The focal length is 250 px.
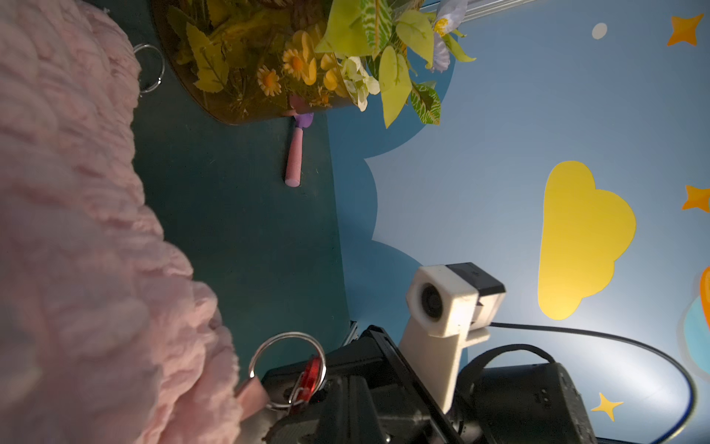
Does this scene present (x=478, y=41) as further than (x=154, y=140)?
Yes

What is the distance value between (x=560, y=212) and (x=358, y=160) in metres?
0.47

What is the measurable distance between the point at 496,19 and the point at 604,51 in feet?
0.69

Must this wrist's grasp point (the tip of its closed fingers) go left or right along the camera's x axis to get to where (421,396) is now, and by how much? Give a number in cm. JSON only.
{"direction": "right", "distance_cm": 4.7}

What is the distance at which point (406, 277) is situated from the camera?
0.67 meters

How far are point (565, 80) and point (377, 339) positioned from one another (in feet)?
2.13

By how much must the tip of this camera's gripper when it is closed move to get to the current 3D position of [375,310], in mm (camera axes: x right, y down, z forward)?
(71, 144, 607)

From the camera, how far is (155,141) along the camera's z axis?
22.0 centimetres

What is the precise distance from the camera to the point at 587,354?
0.58 meters

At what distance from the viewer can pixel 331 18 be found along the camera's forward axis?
0.16m

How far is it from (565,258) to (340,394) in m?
0.69

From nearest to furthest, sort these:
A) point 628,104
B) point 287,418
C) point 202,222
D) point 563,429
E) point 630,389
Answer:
point 287,418 → point 563,429 → point 202,222 → point 628,104 → point 630,389

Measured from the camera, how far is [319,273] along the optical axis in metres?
0.54

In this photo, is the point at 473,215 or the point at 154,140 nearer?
the point at 154,140

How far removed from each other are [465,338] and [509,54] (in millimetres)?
630

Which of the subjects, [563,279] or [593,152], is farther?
[563,279]

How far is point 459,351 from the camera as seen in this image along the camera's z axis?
0.15 metres

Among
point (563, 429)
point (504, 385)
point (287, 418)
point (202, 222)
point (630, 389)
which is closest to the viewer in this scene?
point (287, 418)

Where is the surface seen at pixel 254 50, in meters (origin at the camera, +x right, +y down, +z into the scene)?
(-0.087, -0.158, 0.224)

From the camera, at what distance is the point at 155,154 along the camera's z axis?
220 millimetres

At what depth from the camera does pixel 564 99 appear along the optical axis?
51.6cm

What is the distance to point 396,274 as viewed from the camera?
670mm

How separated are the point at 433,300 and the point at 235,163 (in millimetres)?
281

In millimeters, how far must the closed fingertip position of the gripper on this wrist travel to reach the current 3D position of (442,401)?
100

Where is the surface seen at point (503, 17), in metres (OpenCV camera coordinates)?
(0.322, -0.432, 0.520)

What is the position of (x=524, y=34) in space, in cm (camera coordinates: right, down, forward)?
(36.3, -39.6, 51.6)

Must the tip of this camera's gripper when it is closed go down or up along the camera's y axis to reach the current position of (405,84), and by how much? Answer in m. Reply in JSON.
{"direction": "up", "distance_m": 0.156}
